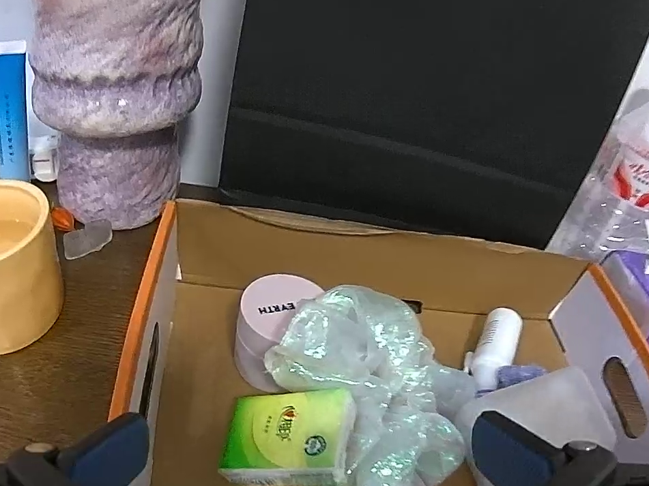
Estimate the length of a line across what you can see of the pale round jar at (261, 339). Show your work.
Physical size ≈ 7.1 cm
Edges: (245, 380), (289, 274)
Apparent size = √((289 - 245)² + (380 - 274)²) = 115 px
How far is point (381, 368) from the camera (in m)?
0.271
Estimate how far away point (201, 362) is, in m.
0.319
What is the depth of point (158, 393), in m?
0.287
